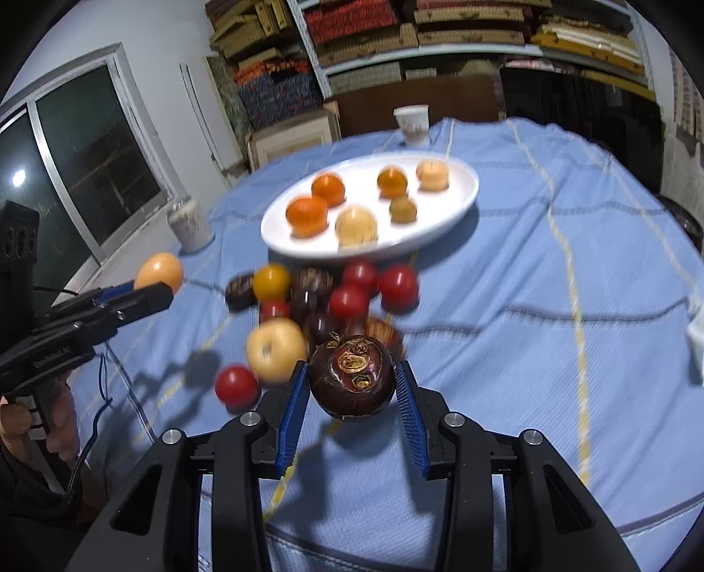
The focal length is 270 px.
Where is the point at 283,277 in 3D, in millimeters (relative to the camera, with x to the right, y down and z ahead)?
(-61, -20, 231)

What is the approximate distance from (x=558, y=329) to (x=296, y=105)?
67.93 inches

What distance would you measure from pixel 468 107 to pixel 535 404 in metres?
1.375

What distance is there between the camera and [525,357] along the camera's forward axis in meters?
0.142

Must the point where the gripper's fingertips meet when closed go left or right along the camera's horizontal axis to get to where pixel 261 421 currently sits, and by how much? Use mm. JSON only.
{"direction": "left", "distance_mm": 30}

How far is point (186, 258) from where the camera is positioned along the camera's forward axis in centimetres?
40.6

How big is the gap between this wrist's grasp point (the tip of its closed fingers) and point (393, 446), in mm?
47

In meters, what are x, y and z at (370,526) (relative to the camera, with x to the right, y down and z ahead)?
(0.008, 0.111, 0.099)

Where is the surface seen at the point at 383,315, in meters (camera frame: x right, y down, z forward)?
(0.022, 0.012, 0.203)

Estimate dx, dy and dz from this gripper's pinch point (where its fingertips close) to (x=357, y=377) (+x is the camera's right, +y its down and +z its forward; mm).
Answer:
(0, -5, -23)

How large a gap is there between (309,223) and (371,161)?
0.574ft

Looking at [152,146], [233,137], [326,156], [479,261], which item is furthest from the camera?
[233,137]

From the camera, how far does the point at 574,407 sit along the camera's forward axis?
108 mm

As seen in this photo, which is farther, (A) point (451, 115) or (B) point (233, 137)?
(B) point (233, 137)

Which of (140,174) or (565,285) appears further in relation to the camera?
(140,174)

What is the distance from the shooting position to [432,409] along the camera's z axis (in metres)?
0.085

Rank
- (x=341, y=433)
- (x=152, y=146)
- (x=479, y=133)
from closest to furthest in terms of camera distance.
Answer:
(x=341, y=433) < (x=479, y=133) < (x=152, y=146)

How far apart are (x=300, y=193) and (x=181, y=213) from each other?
0.204 metres

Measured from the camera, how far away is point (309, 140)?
130.3cm

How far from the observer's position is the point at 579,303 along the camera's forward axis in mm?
149

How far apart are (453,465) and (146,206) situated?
5.305 feet

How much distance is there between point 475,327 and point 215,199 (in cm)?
165.4

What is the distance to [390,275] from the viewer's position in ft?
0.639

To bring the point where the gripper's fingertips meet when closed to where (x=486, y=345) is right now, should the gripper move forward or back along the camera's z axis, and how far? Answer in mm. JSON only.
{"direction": "forward", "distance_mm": 23}

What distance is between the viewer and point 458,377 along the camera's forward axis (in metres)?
0.145

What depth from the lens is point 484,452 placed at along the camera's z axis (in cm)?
6.0

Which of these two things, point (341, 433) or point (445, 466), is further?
point (341, 433)
